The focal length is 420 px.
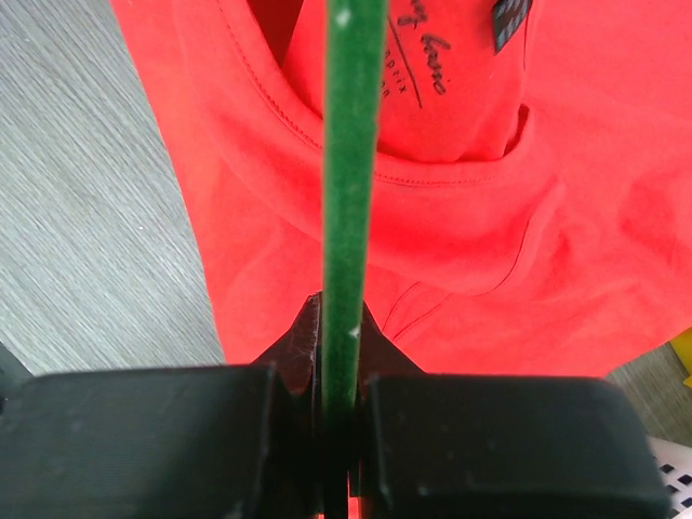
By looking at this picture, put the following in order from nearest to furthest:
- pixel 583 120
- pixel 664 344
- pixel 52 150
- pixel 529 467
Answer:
pixel 529 467 → pixel 52 150 → pixel 583 120 → pixel 664 344

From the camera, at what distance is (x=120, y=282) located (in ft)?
0.83

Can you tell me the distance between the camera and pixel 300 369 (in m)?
0.08

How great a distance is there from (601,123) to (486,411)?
293 millimetres

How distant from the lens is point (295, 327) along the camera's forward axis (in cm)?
11.1

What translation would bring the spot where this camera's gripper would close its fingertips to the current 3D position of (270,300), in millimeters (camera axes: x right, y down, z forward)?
(-41, 5, 92)

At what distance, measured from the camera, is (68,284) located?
249 mm

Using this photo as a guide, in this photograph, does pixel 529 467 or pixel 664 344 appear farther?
pixel 664 344

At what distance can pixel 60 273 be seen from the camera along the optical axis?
248 millimetres

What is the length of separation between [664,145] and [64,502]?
0.34 meters

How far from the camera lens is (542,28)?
255 mm

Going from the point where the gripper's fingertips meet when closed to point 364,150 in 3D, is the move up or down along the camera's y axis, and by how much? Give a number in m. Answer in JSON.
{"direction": "up", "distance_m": 0.030}

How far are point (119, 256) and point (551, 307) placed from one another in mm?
272

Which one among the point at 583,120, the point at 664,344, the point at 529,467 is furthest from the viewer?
the point at 664,344

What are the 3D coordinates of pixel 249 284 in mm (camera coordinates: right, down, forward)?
(-55, 15, 239)

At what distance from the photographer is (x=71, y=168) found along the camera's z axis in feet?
0.79

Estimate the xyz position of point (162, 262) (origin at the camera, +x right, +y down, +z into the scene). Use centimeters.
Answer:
(-11.1, 0.2, 25.3)

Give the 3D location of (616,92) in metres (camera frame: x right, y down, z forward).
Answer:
(0.169, -0.105, 0.263)

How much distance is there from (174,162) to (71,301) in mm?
104

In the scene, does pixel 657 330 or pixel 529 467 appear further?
pixel 657 330

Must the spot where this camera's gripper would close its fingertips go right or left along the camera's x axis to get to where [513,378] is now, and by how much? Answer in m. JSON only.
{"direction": "right", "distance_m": 0.016}

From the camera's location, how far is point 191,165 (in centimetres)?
23.0

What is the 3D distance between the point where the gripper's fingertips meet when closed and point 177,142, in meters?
0.15

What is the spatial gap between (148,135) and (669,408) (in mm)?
396

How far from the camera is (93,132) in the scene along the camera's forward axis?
0.24 metres

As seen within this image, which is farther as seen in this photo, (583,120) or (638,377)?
(638,377)

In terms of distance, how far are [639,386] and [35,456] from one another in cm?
36.2
